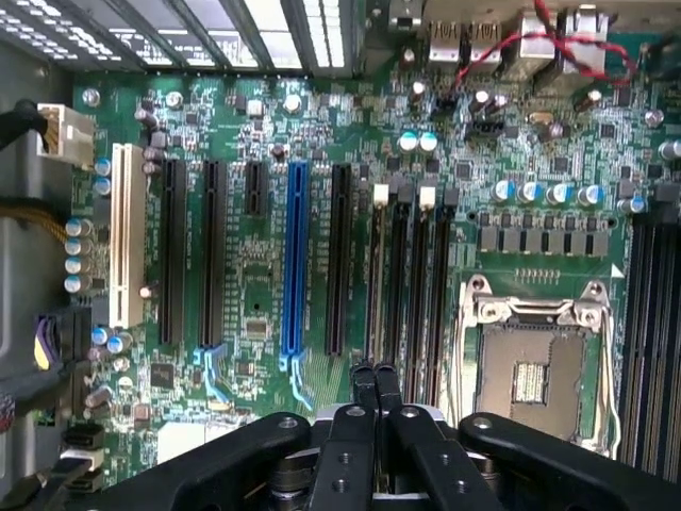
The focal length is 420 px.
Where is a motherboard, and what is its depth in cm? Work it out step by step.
Position in the image: (267, 309)
Opposite edges: (69, 277), (629, 244)
Span in the image = √((629 - 69)² + (277 - 244)²) = 561 px
True span ≈ 26.9 cm
Distance = focal length · true span / span in the image = 420 · 26.9 / 561 = 20.1 cm
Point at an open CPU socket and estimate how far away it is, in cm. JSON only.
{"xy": [532, 367], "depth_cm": 20.1}
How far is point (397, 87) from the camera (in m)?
0.198
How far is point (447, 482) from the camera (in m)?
0.077
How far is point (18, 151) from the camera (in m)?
0.184
